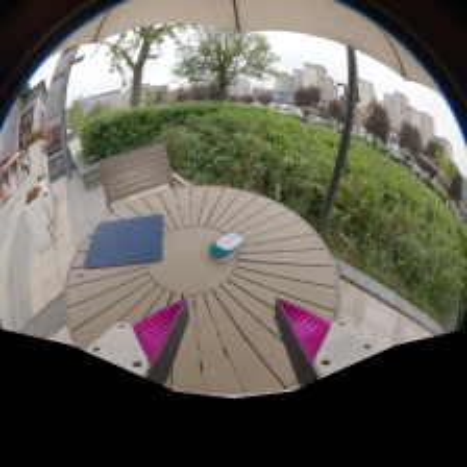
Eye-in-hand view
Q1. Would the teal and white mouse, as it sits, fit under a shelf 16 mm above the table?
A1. no

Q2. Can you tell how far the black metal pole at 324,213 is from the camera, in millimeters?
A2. 947 mm

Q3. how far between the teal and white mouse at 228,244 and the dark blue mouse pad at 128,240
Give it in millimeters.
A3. 298 mm

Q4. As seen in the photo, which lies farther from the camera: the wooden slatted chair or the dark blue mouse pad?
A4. the wooden slatted chair

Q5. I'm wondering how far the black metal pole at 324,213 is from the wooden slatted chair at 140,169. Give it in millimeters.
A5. 1144 mm

